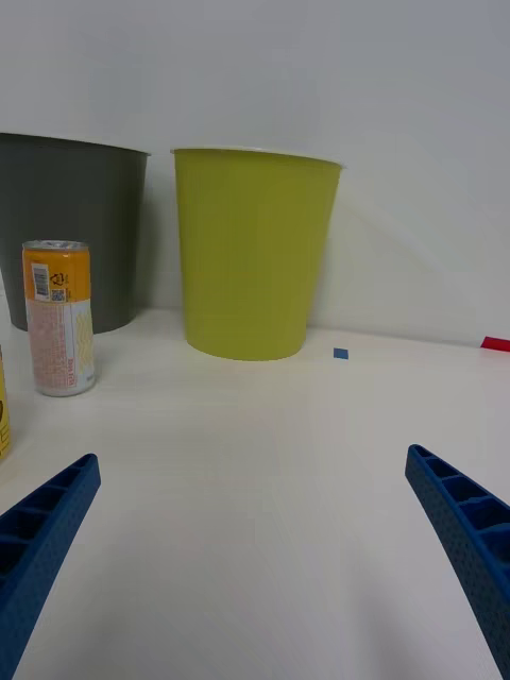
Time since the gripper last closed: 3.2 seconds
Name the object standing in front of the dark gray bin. A slim drink can
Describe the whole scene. A white surface against a pale wall holds a dark gray bin and a yellow-green bin, with a slim drink can on the left and part of a yellow object at the left edge. A small blue piece and a red piece are visible toward the right. Two blue gripper fingers reach in from the lower corners.
What is the true 3D distance from the orange can @ <61, 318> to the light green bin @ <256, 251>? Tell me briefly. I get 20.8 centimeters.
Depth to the orange can @ <61, 318>, please. Tell me briefly. Its depth is about 34.7 centimeters.
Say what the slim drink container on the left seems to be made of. It seems to be made of metal.
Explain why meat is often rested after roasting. Resting lets the juices settle so that less liquid runs out when the meat is cut.
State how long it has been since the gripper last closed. 3.2 seconds
